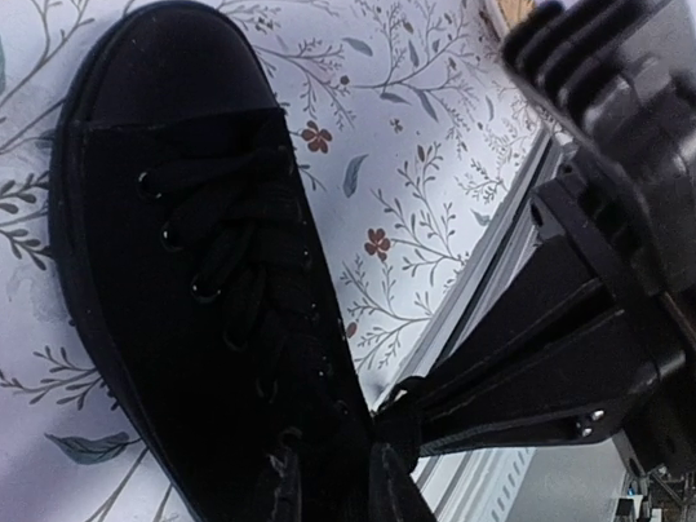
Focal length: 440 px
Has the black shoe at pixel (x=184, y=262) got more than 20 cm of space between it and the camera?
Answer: No.
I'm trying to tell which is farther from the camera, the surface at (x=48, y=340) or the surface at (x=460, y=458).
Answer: The surface at (x=460, y=458) lies farther out.
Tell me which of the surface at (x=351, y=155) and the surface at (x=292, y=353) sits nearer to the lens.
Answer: The surface at (x=292, y=353), it seems.
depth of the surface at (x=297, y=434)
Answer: It's 10.9 cm away.
